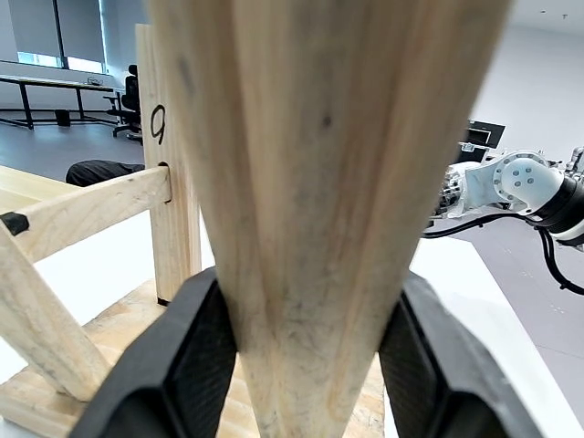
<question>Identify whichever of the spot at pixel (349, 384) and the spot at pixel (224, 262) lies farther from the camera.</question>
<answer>the spot at pixel (349, 384)</answer>
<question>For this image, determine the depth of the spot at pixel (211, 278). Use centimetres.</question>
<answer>about 7.4 centimetres</answer>
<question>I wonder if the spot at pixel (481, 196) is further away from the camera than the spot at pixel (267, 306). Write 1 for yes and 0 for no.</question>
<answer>1</answer>
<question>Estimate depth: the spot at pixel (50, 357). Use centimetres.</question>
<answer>about 15.6 centimetres</answer>
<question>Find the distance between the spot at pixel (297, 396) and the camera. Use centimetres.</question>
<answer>about 8.4 centimetres</answer>
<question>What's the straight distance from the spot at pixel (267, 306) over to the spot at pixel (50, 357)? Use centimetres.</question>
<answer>about 16.9 centimetres</answer>
